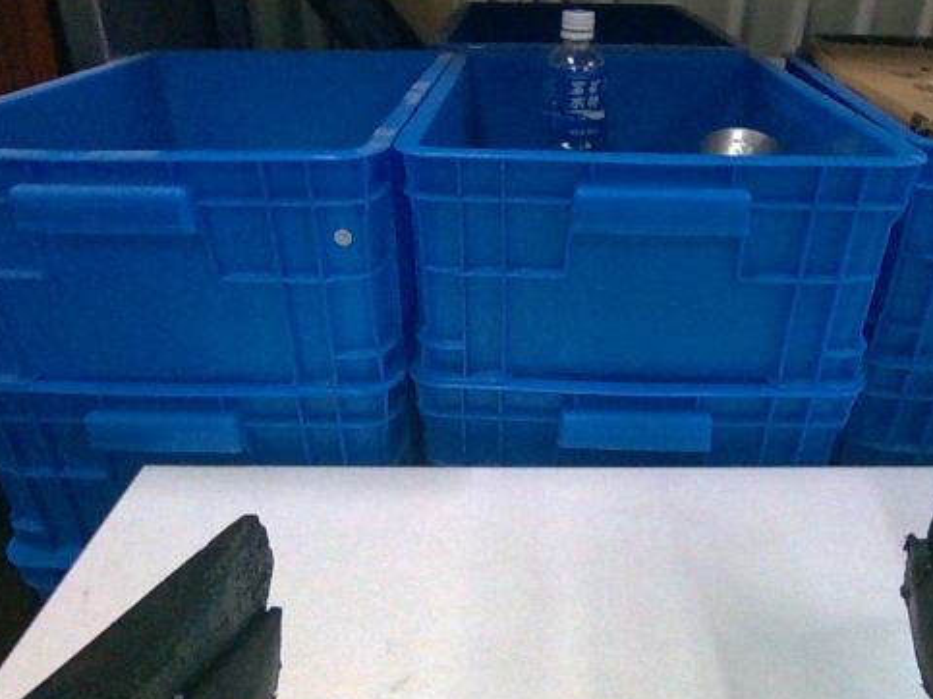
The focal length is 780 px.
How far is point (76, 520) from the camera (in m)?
0.577
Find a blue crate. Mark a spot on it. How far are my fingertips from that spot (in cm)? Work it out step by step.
Where the fingertips would meet: pixel (595, 544), depth ≈ 10.0 cm
Blue crate: pixel (648, 259), depth ≈ 48.6 cm
Ahead = object depth - fingertip depth = 48.6 - 10.0 = 38.6 cm
Right of the fingertips ≈ 6.6 cm
Down from the fingertips ≈ -9.0 cm
Distance = √(ahead² + right² + down²) = √(38.6² + 6.6² + (-9.0)²) = 40.2 cm
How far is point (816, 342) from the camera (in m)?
0.518
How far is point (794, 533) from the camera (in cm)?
48.1
